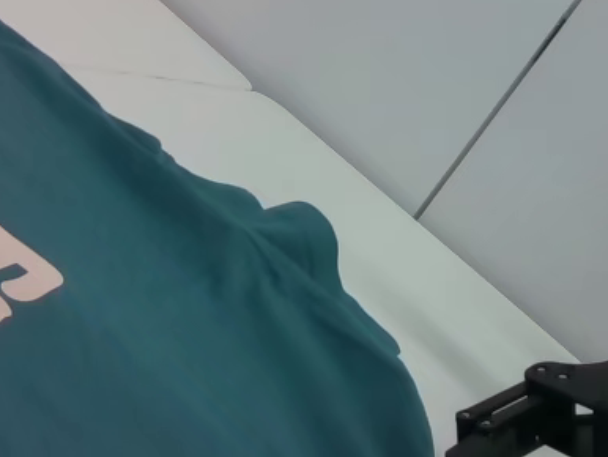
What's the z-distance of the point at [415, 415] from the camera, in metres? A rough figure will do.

I'd say 0.47 metres.

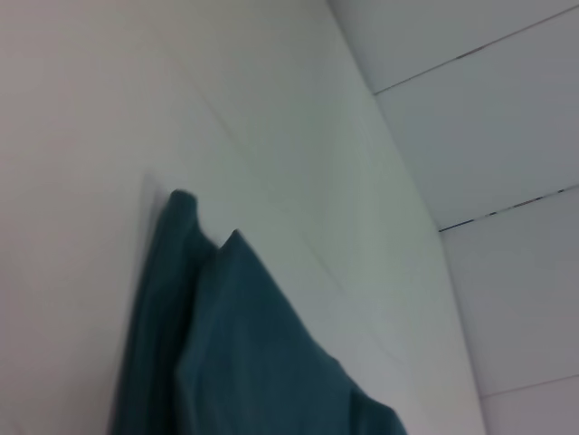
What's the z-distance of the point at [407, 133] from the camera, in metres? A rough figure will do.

I'd say 1.02 metres.

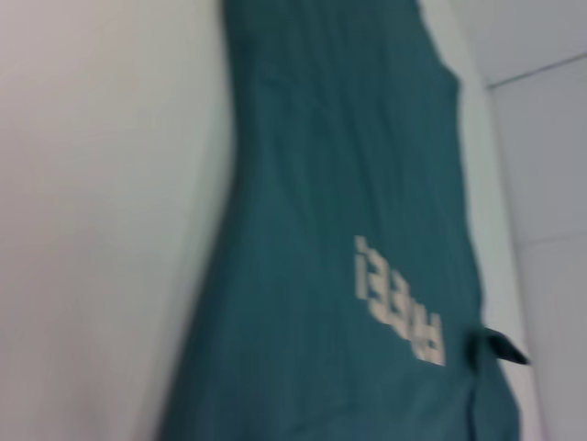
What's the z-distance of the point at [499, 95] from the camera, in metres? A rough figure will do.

I'd say 1.18 metres.

